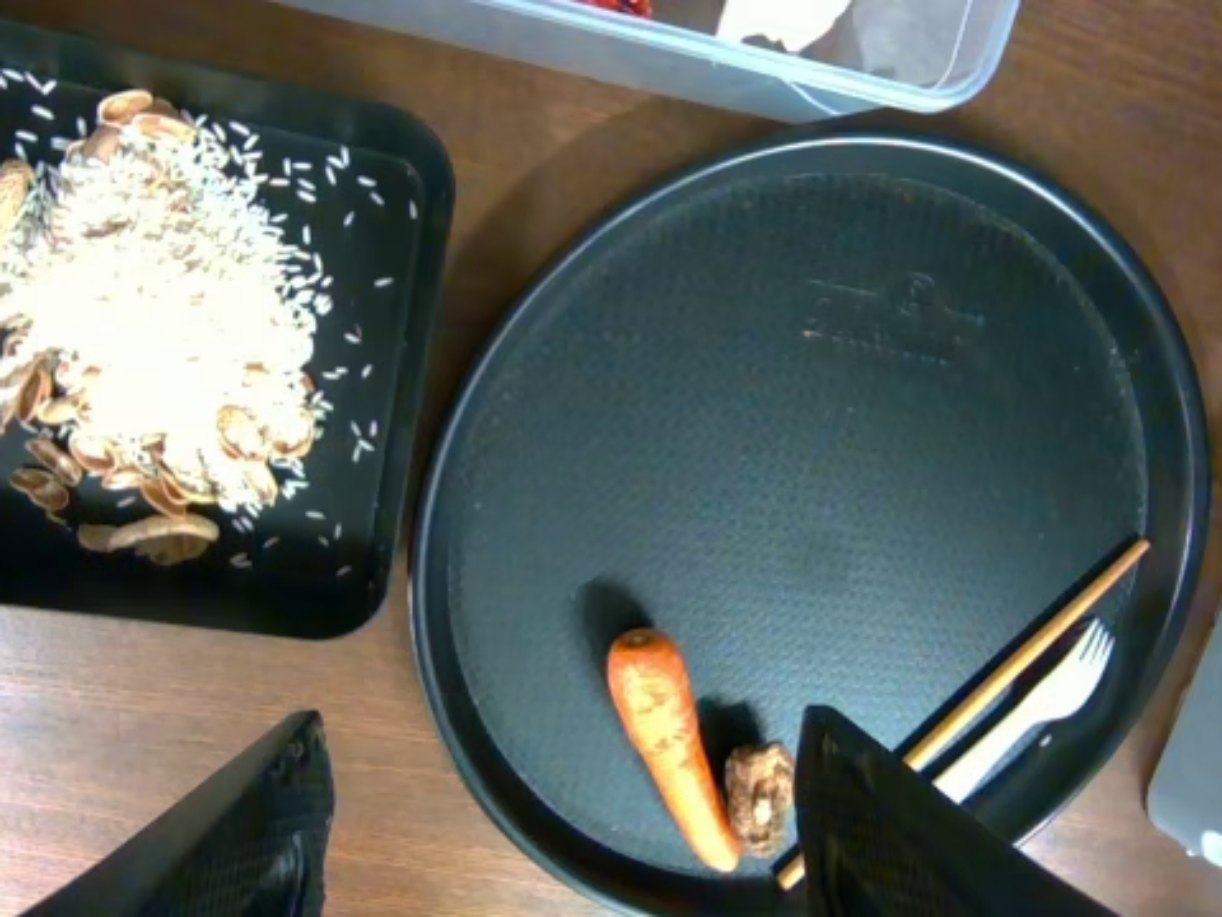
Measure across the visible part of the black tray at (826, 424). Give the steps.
Real size ≈ 35.5 cm
Edges: (419, 646), (1198, 389)
Size in the image = √((1198 − 419)² + (646 − 389)²) = 820 px
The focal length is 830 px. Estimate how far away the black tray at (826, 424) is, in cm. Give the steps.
Distance from the camera = focal length × real size / size in the image = 830 × 35.5 / 820 = 35.9 cm
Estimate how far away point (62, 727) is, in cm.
33.1
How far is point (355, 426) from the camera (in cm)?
32.3
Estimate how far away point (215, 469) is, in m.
0.310
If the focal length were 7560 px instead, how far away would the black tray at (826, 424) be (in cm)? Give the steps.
Distance from the camera = focal length × real size / size in the image = 7560 × 35.5 / 820 = 327.3 cm
